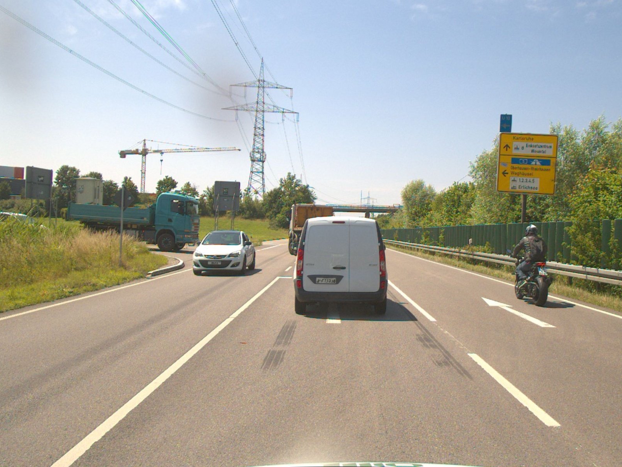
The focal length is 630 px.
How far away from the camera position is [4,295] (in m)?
13.5

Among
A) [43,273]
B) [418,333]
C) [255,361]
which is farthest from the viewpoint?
[43,273]

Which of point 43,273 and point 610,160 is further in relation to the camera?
point 610,160

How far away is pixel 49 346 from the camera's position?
8.48 m

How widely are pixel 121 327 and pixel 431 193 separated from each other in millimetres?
64800

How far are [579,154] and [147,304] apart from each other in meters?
20.3

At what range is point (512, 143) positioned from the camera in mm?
27071

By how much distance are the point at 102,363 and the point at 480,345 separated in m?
4.88

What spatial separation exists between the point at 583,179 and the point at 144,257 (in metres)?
18.6

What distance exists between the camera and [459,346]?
27.5 feet

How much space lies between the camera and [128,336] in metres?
9.22

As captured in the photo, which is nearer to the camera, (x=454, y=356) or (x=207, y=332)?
(x=454, y=356)

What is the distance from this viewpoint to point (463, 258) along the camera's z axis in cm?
3221

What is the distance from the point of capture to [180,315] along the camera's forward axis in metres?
11.7

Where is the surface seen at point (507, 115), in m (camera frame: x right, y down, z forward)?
(8.66, -4.92, 27.22)

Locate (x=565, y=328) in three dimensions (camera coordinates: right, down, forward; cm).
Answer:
(419, 148, 1014)

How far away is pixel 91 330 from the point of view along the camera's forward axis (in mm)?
9756

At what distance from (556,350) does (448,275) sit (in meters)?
14.4

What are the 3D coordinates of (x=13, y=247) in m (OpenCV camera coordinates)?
(-8.20, 0.36, 17.72)

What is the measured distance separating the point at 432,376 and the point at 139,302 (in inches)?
327

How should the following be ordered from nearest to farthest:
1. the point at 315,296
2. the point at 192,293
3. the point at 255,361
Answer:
1. the point at 255,361
2. the point at 315,296
3. the point at 192,293

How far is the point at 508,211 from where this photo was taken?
108ft
